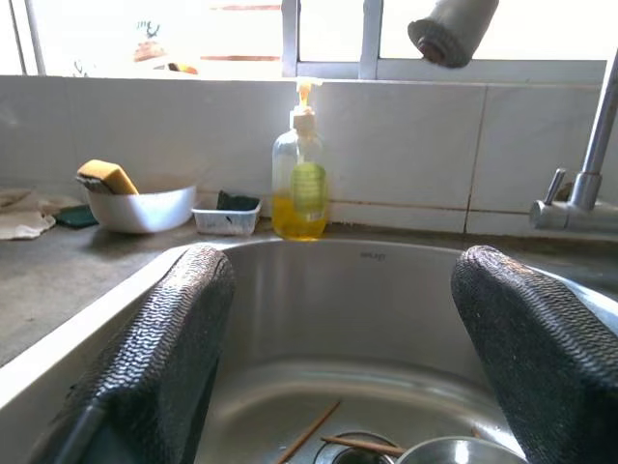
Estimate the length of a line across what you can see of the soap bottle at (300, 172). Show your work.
Real span ~ 19.2 cm
Endpoints: (300, 81), (300, 240)
Span in the image = 240 - 81 = 159 px
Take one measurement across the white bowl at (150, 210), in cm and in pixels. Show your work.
Real span ~ 11.9 cm
Endpoints: (93, 213), (191, 208)
Span in the image = sqrt((191 - 93)**2 + (213 - 208)**2) = 98 px
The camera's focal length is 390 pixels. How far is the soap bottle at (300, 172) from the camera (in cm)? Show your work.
Depth = focal length * real span / span in the image = 390 * 19.2 / 159 = 47.1 cm
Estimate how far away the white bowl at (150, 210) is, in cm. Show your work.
Depth = focal length * real span / span in the image = 390 * 11.9 / 98 = 47.4 cm
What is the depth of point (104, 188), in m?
0.450
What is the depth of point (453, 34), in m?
0.250
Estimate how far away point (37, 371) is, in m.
0.242
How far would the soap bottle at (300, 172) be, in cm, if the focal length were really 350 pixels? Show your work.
Depth = focal length * real span / span in the image = 350 * 19.2 / 159 = 42.3 cm
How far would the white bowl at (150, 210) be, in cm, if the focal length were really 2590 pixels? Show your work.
Depth = focal length * real span / span in the image = 2590 * 11.9 / 98 = 314.5 cm
